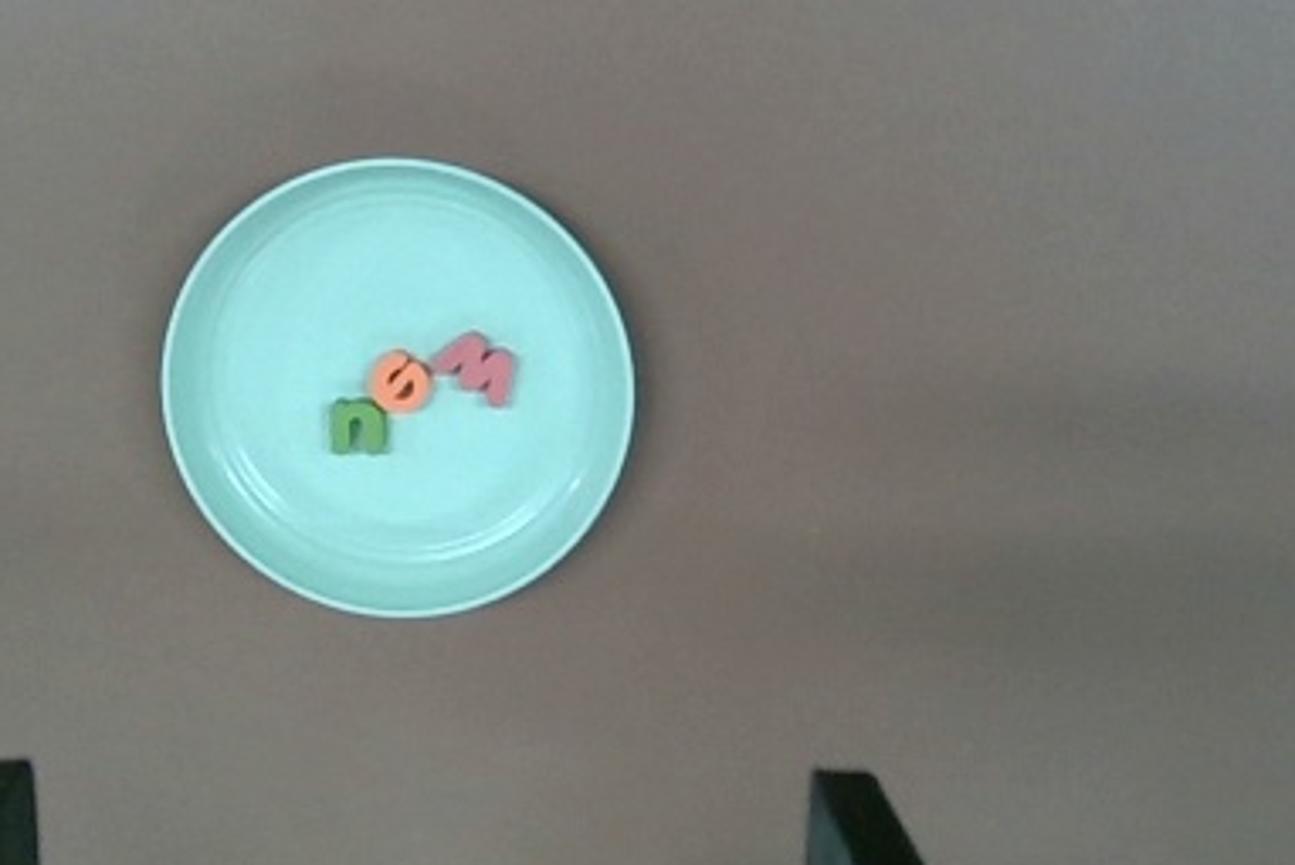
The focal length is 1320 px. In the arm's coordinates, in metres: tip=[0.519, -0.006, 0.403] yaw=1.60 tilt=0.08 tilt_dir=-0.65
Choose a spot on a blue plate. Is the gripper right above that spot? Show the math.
Blue plate: pixel (381, 256)
Going straight down, the gripper lands at: (535, 290)
Offset right in the image ≈ -0.065 m
Offset up in the image ≈ 0.015 m
Image right, in the arm's axes = (cos(yaw), sin(yaw)) = (cos(1.60), sin(1.60)) = (-0.029, 1.000)
Image up, in the arm's axes = (-sin(yaw), cos(yaw)) = (-1.000, -0.029)
Move = offset right · image right + offset up · image up = -0.065 · (-0.029, 1.000) + 0.015 · (-1.000, -0.029) = (-0.013, -0.065) m
New position = tip + move = (0.519, -0.006) + (-0.013, -0.065) = (0.506, -0.071) m
Distance to move = √((-0.013)² + (-0.065)²) = 0.066 m
Lined up (within 0.02 m)? 0.066 ≥ 0.02, so no
